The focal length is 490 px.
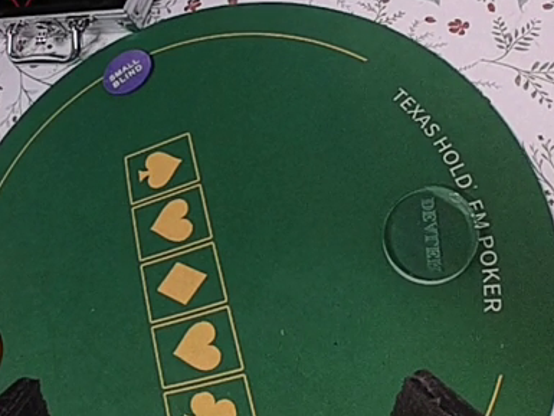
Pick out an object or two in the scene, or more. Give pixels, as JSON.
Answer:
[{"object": "clear disc", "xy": [432, 233]}]

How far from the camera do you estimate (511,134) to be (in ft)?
1.000

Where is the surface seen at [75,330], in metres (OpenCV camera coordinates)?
(-0.140, 0.090, 0.321)

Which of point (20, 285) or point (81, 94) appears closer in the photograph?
point (20, 285)

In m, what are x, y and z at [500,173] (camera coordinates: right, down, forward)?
(0.146, -0.019, 0.298)

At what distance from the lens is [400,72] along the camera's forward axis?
13.39 inches

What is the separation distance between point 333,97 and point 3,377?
32.5 centimetres

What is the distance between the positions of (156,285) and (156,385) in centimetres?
6.7

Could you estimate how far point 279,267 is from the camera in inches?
12.17

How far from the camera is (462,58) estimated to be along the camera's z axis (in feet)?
1.101

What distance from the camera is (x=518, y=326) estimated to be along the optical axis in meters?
0.263

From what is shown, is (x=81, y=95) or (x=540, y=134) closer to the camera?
(x=540, y=134)

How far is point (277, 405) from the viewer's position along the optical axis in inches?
10.94

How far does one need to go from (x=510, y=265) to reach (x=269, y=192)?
0.163 m

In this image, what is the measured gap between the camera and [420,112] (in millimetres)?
325

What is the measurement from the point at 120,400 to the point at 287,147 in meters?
0.206

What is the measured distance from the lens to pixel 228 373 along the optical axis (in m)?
0.291

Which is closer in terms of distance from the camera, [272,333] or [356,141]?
[272,333]
